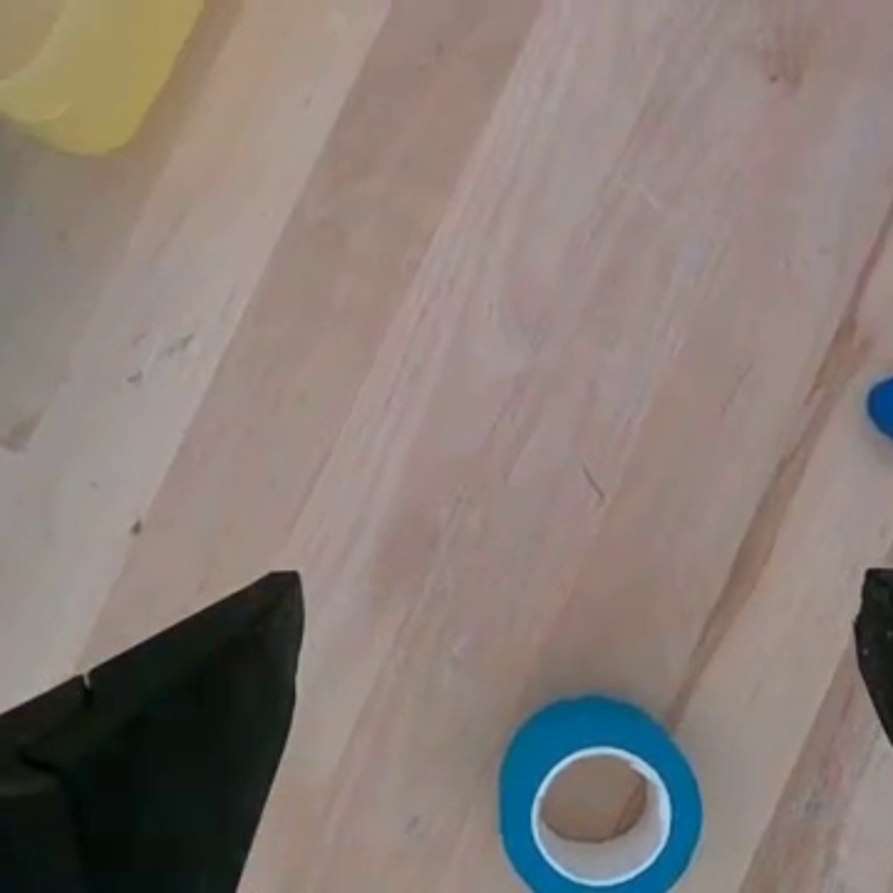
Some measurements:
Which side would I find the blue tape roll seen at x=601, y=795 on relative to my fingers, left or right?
right
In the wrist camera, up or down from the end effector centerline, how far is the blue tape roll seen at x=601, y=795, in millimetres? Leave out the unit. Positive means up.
-140
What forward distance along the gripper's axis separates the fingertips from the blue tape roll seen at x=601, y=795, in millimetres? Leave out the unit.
114
